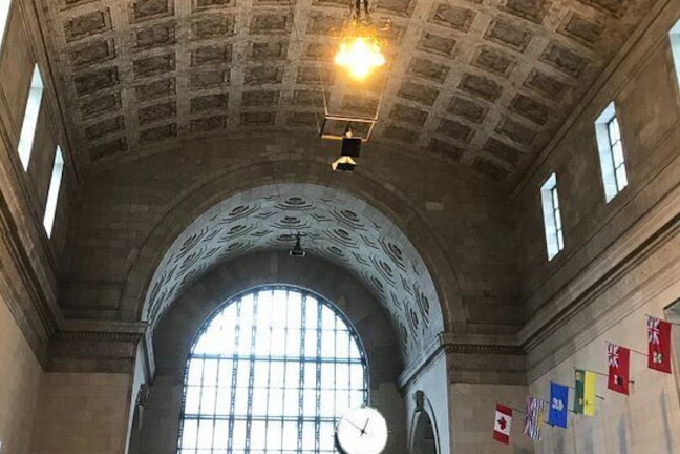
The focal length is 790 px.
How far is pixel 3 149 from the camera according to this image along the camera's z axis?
14.5m

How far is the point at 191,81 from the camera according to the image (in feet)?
65.8

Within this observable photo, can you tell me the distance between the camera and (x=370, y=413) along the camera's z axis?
16281mm

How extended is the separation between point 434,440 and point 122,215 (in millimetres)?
11243

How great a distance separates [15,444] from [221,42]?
10085mm

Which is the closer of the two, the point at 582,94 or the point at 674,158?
the point at 674,158

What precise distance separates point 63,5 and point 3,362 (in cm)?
718

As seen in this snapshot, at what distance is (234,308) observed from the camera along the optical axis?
29.0 metres

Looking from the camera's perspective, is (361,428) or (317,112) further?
(317,112)

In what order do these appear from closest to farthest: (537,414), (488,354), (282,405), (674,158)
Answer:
(674,158) < (537,414) < (488,354) < (282,405)

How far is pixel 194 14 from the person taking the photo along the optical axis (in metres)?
17.7

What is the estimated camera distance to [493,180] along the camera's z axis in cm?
2319

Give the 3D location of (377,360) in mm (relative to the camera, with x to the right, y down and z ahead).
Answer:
(1338, 4800, 28117)

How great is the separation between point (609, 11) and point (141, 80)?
10885 millimetres

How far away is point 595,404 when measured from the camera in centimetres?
1696

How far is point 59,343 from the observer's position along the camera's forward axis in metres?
19.6

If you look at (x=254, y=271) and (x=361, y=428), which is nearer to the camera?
(x=361, y=428)

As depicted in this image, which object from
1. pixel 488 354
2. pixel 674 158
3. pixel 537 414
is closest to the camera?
pixel 674 158

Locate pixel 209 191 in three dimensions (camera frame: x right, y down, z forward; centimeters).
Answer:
(-361, -97, 2196)

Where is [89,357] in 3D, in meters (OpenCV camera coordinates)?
(-6.18, 3.23, 19.59)

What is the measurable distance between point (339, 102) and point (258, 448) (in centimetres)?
1256

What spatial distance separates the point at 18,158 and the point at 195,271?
12.2 metres

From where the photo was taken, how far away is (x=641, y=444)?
14969 mm
